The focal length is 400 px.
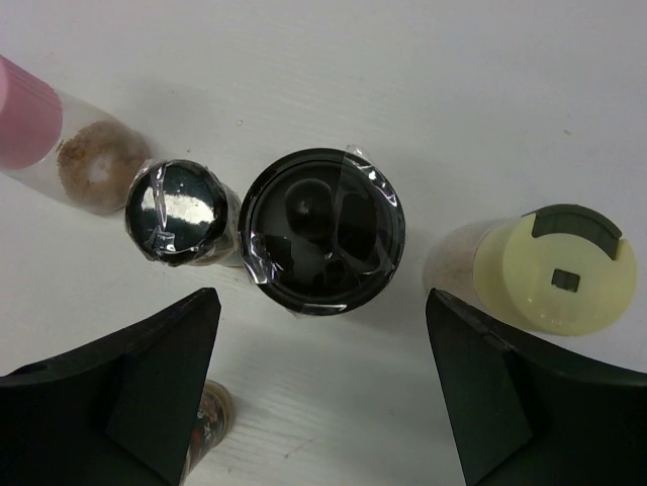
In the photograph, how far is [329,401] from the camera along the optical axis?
0.239 m

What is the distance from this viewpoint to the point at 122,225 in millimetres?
261

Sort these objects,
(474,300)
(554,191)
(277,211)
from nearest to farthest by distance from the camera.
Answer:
(277,211) < (474,300) < (554,191)

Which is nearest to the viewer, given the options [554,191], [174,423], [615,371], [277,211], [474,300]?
[615,371]

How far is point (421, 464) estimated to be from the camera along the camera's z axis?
232mm

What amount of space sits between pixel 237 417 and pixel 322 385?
56 millimetres

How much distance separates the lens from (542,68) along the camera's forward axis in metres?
0.257

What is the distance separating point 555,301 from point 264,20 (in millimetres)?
251

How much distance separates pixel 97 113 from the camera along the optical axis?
0.772ft

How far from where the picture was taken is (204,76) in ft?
0.887

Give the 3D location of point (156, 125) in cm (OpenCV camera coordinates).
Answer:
(-11.1, -7.9, 26.8)

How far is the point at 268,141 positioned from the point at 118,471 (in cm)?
21.4

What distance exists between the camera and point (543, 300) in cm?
13.8

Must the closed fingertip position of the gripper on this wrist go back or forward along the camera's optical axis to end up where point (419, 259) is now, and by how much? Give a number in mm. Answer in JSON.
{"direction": "forward", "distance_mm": 98}

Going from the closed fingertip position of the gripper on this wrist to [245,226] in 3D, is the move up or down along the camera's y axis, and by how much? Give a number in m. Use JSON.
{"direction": "up", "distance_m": 0.026}

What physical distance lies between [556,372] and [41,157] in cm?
22.0

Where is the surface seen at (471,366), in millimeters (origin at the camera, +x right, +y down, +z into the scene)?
(39, 32, 101)

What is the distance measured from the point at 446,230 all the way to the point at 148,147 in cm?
20.3

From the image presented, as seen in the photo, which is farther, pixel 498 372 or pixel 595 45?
pixel 595 45

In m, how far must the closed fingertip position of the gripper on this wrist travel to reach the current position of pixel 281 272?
0.020

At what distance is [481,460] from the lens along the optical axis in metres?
0.096

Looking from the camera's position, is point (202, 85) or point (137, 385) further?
point (202, 85)

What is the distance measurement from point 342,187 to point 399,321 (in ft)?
0.433

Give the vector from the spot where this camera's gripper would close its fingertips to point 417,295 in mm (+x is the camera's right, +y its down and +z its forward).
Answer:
(59, 12, 95)

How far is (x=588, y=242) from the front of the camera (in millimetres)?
139

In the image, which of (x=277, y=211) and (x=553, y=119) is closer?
(x=277, y=211)

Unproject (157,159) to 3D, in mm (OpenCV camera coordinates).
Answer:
(-109, -55, 265)
